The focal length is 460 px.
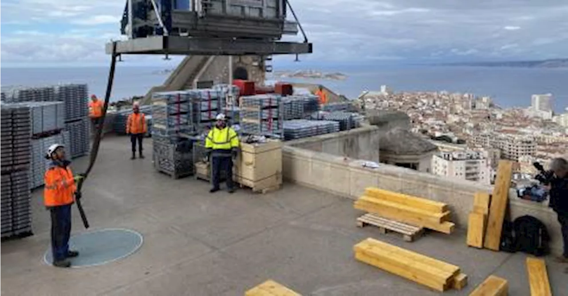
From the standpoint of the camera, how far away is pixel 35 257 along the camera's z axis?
7590 mm

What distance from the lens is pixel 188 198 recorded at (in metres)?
10.8

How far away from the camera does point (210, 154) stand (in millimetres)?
11211

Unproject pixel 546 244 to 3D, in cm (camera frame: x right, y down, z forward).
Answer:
(415, 152, 730)

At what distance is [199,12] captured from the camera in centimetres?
680

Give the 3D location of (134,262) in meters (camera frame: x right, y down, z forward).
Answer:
(-2.35, 1.80, 7.25)

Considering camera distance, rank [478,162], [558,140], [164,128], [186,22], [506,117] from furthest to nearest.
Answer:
[506,117] → [558,140] → [478,162] → [164,128] → [186,22]

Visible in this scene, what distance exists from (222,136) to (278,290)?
5.72 m

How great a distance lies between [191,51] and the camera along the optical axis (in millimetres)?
6695

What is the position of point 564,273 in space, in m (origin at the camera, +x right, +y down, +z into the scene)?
(4.02, 1.79, 6.64)

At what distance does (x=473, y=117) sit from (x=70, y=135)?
4882 centimetres

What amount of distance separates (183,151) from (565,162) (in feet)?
29.6

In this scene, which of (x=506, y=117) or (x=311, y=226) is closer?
(x=311, y=226)

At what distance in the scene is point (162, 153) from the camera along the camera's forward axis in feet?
42.5

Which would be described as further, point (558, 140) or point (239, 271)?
point (558, 140)

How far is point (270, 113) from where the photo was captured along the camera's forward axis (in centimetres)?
1274

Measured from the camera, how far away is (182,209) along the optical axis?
9.96 m

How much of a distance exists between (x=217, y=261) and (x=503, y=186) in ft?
15.8

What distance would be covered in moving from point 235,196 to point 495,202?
18.5 feet

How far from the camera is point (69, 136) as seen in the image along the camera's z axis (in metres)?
14.5

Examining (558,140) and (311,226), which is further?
(558,140)

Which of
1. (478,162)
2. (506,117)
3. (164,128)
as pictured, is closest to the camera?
(164,128)

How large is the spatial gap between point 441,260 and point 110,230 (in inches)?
235
